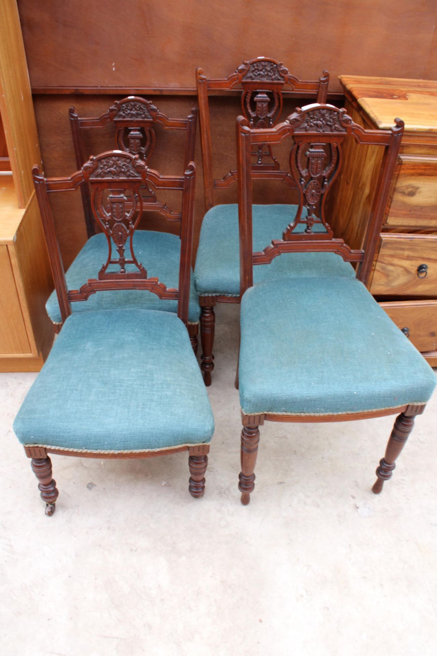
* **the mahogany dining chair at x=118, y=344 longest dimension (m):** 0.78
* **width across the carved chair back at x=312, y=183 (m):** 0.43
* **depth reading for the blue velvet seat cushion at x=118, y=386 (m):** 1.70
